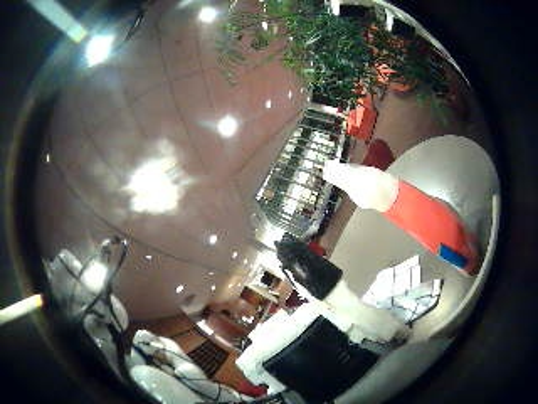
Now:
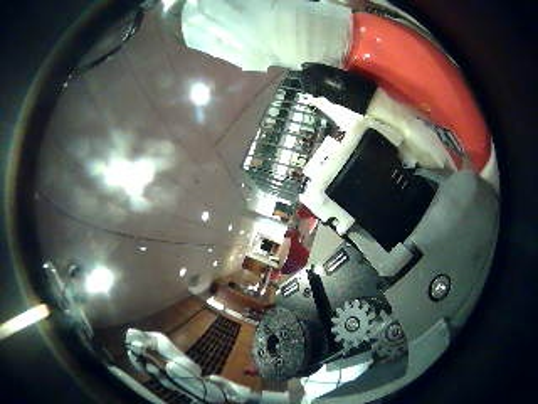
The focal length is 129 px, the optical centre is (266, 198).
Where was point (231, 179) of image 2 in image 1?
[243, 207]
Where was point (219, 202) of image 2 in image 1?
[228, 228]
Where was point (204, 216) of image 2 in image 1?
[212, 239]
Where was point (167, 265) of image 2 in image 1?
[167, 278]
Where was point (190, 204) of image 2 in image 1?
[201, 225]
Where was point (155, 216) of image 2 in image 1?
[167, 229]
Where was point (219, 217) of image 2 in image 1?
[225, 243]
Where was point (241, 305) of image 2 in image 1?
[231, 334]
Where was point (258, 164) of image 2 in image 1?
[269, 196]
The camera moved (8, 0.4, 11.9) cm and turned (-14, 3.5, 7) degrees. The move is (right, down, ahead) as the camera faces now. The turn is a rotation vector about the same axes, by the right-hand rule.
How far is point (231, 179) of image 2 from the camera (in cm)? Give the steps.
In image 1: (243, 207)
Lens distortion: small
Without the rotation = (243, 207) rotated by (14, -3.5, -7) degrees = (234, 179)
Parallax in x = 234 - 231 = 3 px, too small to triangulate
Depth ≈ 408.4 cm
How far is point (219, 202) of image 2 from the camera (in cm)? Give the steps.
In image 1: (228, 228)
Lens distortion: small
Without the rotation = (228, 228) rotated by (14, -3.5, -7) degrees = (223, 201)
Parallax in x = 223 - 219 = 4 px, too small to triangulate
Depth ≈ 387.4 cm
